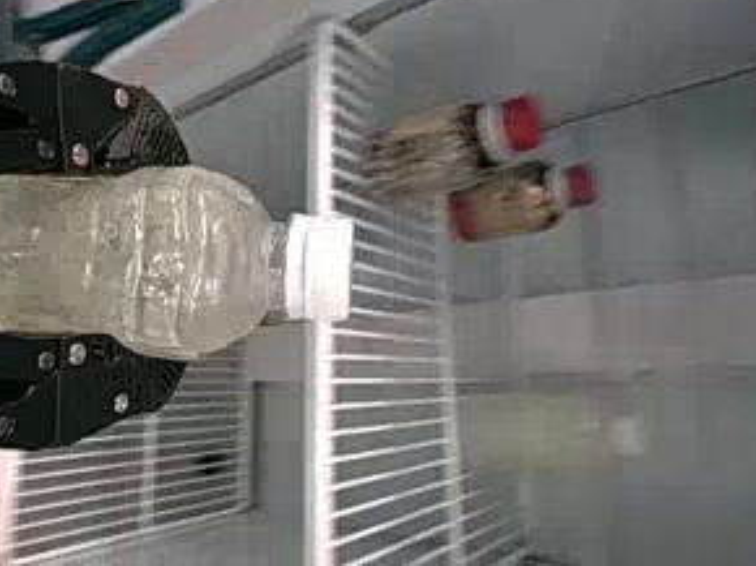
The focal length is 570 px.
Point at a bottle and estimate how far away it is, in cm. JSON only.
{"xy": [144, 256], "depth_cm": 14.1}
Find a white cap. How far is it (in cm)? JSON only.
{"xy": [321, 236], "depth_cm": 15.4}
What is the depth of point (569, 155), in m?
0.660
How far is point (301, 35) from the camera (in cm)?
47.2
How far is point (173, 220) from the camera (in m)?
0.142
